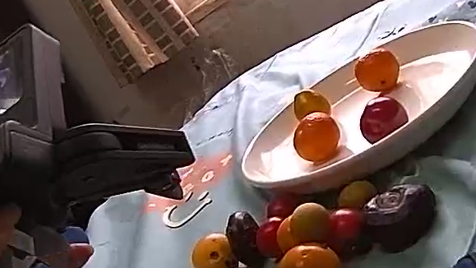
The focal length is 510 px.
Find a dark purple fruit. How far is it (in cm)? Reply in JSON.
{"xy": [398, 216], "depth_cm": 28.3}
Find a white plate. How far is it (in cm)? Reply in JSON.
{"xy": [439, 57], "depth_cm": 48.1}
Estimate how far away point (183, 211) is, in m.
0.559
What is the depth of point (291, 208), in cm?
38.5
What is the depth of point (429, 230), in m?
0.281
